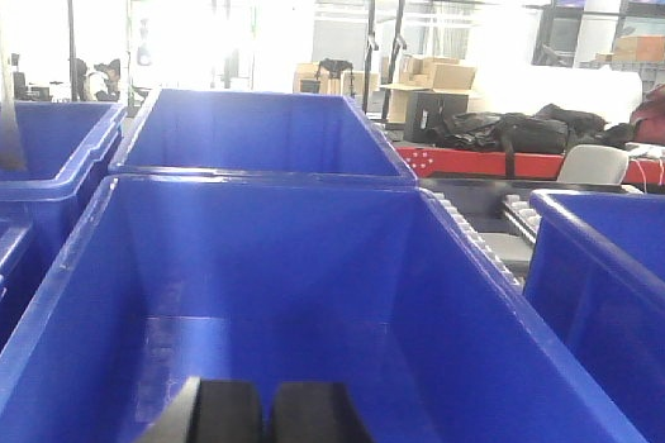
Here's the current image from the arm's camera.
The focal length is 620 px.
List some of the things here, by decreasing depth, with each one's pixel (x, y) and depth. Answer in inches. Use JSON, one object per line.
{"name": "black bag", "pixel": [469, 132], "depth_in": 106.2}
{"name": "black bag", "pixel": [516, 132], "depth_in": 105.5}
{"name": "white chair", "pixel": [585, 163], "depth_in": 96.7}
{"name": "blue plastic bin", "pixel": [176, 132], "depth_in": 43.0}

